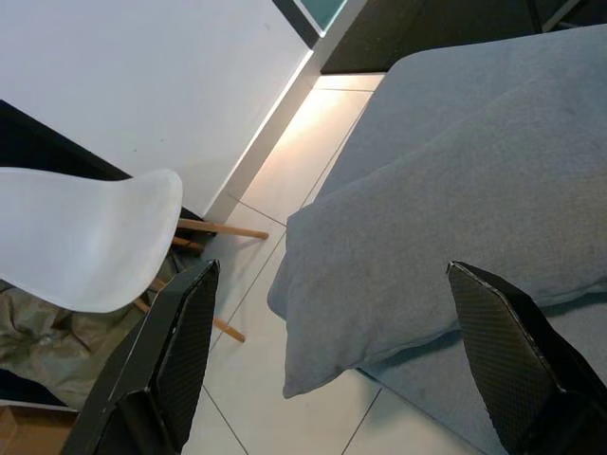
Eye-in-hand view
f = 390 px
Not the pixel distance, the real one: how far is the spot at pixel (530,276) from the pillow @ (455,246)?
6.4 cm
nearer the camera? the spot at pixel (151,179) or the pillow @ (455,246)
The pillow @ (455,246)
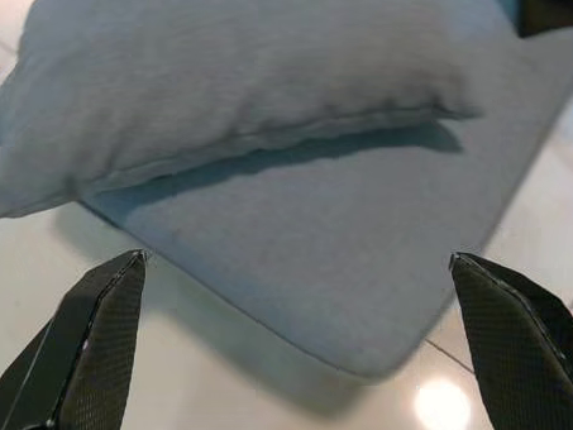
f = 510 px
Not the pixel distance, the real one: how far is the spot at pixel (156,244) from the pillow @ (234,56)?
20.0 cm
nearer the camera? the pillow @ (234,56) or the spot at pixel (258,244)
The pillow @ (234,56)
